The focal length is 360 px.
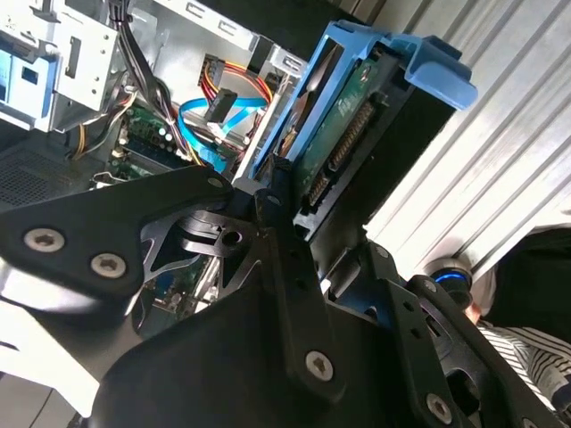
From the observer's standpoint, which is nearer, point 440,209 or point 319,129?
point 319,129

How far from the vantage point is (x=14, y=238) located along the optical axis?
64 millimetres

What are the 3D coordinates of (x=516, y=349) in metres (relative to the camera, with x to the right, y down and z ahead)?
(0.539, 0.317, 0.811)

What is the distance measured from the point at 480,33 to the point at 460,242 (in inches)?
10.49

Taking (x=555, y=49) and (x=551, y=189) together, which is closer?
(x=555, y=49)

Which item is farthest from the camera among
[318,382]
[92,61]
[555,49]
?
[555,49]

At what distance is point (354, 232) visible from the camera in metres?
0.124

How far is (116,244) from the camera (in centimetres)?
7.3

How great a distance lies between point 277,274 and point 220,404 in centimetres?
3.1

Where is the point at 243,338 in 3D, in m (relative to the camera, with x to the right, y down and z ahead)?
(-0.008, 0.025, 0.071)

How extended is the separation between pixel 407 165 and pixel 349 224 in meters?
0.027

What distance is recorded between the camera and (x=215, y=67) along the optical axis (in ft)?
0.846

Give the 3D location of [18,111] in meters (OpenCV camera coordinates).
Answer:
(-0.200, -0.076, 0.263)

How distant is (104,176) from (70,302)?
0.420 meters

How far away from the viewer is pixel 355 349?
7.9 centimetres

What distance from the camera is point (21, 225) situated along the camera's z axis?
0.219ft

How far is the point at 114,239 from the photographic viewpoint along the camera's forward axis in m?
0.074

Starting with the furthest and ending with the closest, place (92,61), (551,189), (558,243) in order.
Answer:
(558,243) → (551,189) → (92,61)

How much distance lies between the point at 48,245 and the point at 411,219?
47.1 cm

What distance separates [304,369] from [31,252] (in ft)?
0.173

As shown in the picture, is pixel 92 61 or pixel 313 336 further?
pixel 92 61

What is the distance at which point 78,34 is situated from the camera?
237mm

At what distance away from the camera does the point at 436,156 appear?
1.427ft
